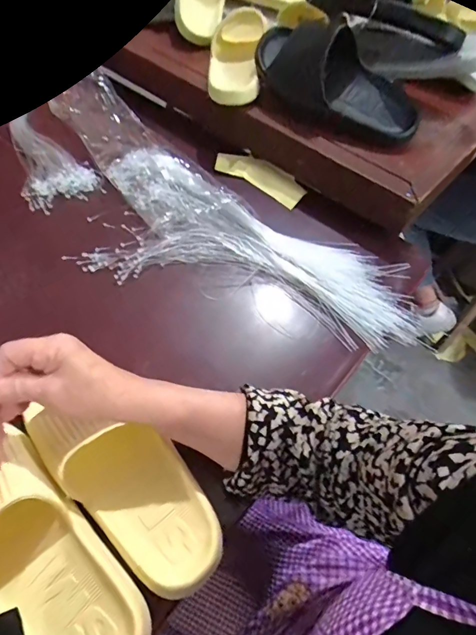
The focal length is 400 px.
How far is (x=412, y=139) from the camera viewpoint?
57.8 centimetres

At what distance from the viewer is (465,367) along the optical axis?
4.684 feet

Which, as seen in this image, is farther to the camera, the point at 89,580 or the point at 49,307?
the point at 49,307

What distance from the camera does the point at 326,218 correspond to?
2.179 feet

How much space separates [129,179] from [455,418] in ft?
4.166

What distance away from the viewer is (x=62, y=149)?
665 millimetres

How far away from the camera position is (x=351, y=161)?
1.903 ft

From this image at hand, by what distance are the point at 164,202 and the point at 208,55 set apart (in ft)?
0.936

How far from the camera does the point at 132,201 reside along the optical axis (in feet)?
2.022

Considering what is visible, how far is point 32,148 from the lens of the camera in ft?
2.196

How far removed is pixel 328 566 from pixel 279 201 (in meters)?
0.525

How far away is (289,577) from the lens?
513mm

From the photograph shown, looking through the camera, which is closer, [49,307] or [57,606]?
[57,606]

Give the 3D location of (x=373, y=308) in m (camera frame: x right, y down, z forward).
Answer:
(0.178, -0.011, 0.518)

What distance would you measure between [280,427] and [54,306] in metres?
0.351

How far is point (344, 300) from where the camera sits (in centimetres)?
52.1

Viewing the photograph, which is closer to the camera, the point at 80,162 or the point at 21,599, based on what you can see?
the point at 21,599

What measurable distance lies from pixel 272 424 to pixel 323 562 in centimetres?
27.8

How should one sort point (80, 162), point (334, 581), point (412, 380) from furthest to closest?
point (412, 380) > point (80, 162) > point (334, 581)

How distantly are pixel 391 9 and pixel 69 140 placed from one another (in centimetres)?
57.9

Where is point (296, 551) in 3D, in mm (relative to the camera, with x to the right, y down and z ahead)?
(79, 314, 531)

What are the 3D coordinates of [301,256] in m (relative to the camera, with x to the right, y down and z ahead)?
(0.088, -0.085, 0.554)

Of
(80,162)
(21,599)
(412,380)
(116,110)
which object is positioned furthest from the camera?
(412,380)
